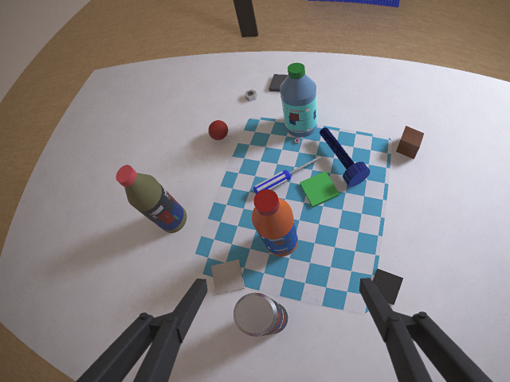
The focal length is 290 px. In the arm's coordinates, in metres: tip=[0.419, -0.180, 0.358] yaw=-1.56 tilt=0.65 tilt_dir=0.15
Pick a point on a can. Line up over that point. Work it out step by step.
Can: pixel (259, 315)
Going straight down, the gripper lands at: (303, 311)
Gap right in the picture ≈ -0.045 m
Gap up in the picture ≈ -0.013 m
Picture right, in the arm's axes = (cos(yaw), sin(yaw)) = (cos(-1.56), sin(-1.56)) = (0.011, -1.000)
Picture up, in the arm's axes = (-sin(yaw), cos(yaw)) = (1.000, 0.011)
Move = gap right × picture right + gap up × picture up = -0.045 × (0.011, -1.000) + (-0.013) × (1.000, 0.011) = (-0.013, 0.045) m
New position = tip + move = (0.419, -0.180) + (-0.013, 0.045) = (0.406, -0.135) m
Distance to move = √((-0.013)² + 0.045²) = 0.047 m
Lined up before moving (within 0.02 m)? 0.047 ≥ 0.02, so no
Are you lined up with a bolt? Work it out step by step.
Bolt: pixel (353, 170)
Going straight down, the gripper lands at: (303, 311)
Gap right in the picture ≈ 0.093 m
Gap up in the picture ≈ 0.227 m
Picture right, in the arm's axes = (cos(yaw), sin(yaw)) = (cos(-1.56), sin(-1.56)) = (0.011, -1.000)
Picture up, in the arm's axes = (-sin(yaw), cos(yaw)) = (1.000, 0.011)
Move = gap right × picture right + gap up × picture up = 0.093 × (0.011, -1.000) + 0.227 × (1.000, 0.011) = (0.228, -0.091) m
New position = tip + move = (0.419, -0.180) + (0.228, -0.091) = (0.647, -0.271) m
Distance to move = √(0.228² + (-0.091)²) = 0.245 m
Lined up (within 0.02 m)? 0.245 ≥ 0.02, so no
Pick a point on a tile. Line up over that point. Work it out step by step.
Tile: pixel (227, 277)
Going straight down, the gripper lands at: (303, 311)
Gap right in the picture ≈ -0.126 m
Gap up in the picture ≈ 0.056 m
Picture right, in the arm's axes = (cos(yaw), sin(yaw)) = (cos(-1.56), sin(-1.56)) = (0.011, -1.000)
Picture up, in the arm's axes = (-sin(yaw), cos(yaw)) = (1.000, 0.011)
Move = gap right × picture right + gap up × picture up = -0.126 × (0.011, -1.000) + 0.056 × (1.000, 0.011) = (0.055, 0.127) m
New position = tip + move = (0.419, -0.180) + (0.055, 0.127) = (0.474, -0.053) m
Distance to move = √(0.055² + 0.127²) = 0.138 m
Lined up before moving (within 0.02 m)? 0.138 ≥ 0.02, so no
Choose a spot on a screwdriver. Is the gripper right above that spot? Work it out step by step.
Screwdriver: pixel (279, 178)
Going straight down, the gripper lands at: (303, 311)
Gap right in the picture ≈ -0.038 m
Gap up in the picture ≈ 0.231 m
Picture right, in the arm's axes = (cos(yaw), sin(yaw)) = (cos(-1.56), sin(-1.56)) = (0.011, -1.000)
Picture up, in the arm's axes = (-sin(yaw), cos(yaw)) = (1.000, 0.011)
Move = gap right × picture right + gap up × picture up = -0.038 × (0.011, -1.000) + 0.231 × (1.000, 0.011) = (0.231, 0.041) m
New position = tip + move = (0.419, -0.180) + (0.231, 0.041) = (0.650, -0.139) m
Distance to move = √(0.231² + 0.041²) = 0.235 m
Lined up (within 0.02 m)? 0.235 ≥ 0.02, so no
